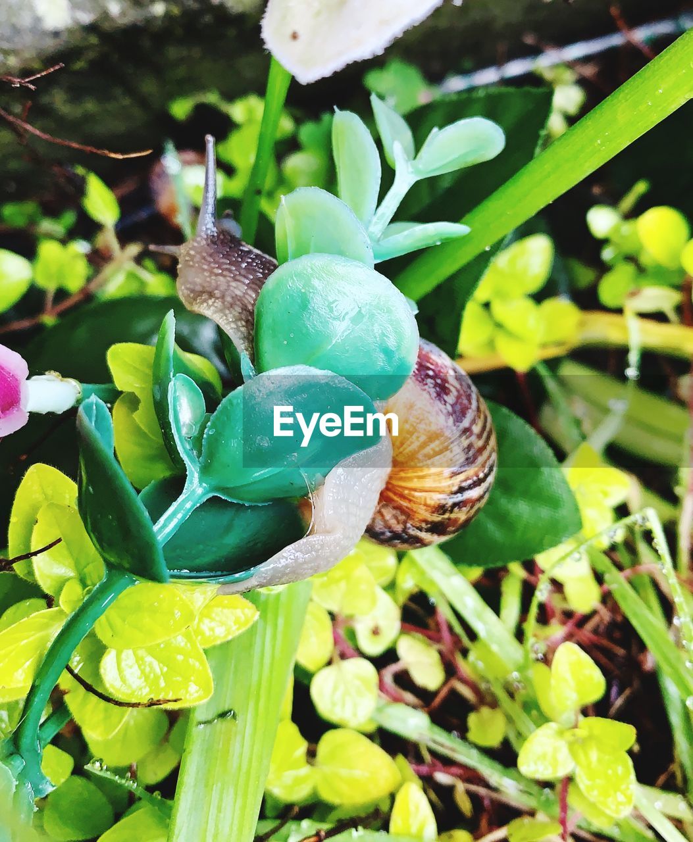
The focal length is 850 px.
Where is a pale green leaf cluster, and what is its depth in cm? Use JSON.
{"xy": [579, 739], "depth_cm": 15.3}
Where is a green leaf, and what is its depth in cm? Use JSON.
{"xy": [114, 499], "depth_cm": 10.1}
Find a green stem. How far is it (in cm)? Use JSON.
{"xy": [56, 670], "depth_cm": 10.7}
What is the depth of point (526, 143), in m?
0.17
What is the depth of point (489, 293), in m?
0.20
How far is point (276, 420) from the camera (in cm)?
11.5
